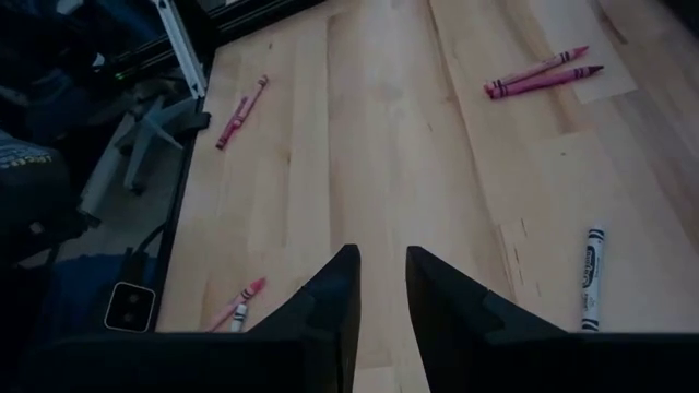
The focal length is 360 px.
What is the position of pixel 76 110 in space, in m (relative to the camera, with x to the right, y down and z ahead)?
(-1.181, -0.379, 1.514)

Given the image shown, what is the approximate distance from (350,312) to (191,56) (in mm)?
551

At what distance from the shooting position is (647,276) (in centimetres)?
22.4

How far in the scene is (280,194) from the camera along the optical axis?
1.233 ft

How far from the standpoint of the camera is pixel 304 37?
19.47 inches

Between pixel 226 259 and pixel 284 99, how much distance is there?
20.9 cm

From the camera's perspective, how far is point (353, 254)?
97 mm

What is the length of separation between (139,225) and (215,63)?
1.537 metres

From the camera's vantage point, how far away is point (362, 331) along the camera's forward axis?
27.7 cm

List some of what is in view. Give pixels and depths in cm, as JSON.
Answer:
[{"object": "white crayon", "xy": [591, 276], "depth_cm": 23.1}]

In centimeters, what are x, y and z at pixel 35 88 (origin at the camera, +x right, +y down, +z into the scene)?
(-135.1, -47.0, 150.6)

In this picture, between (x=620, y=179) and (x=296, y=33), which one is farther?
(x=296, y=33)

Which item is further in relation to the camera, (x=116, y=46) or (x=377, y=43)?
(x=116, y=46)

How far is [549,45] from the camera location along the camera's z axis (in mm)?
335

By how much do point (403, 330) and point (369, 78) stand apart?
0.905ft

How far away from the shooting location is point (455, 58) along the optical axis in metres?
0.372

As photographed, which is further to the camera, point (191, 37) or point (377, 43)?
point (191, 37)

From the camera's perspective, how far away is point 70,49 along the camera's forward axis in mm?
600
